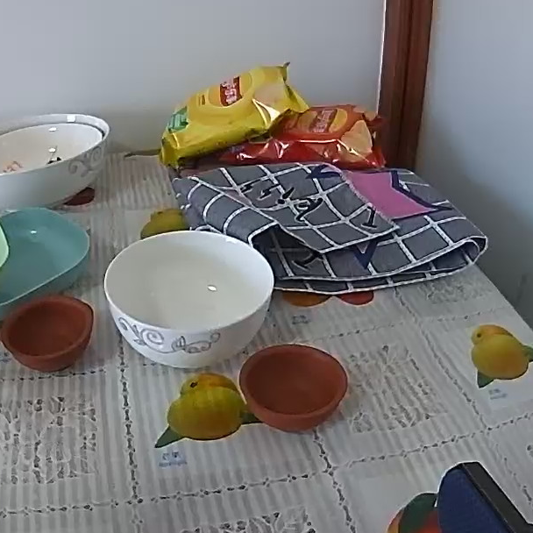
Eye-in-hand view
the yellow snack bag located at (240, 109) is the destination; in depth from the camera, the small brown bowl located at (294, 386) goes farther
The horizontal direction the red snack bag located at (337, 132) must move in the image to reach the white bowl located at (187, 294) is left.
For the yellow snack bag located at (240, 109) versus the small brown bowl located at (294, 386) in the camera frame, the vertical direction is up.
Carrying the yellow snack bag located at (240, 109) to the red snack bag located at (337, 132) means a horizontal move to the right in the frame.
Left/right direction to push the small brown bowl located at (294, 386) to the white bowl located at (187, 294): left.
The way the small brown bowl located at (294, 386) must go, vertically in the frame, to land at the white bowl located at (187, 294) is up.
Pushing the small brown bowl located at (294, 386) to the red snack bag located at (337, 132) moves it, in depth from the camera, farther
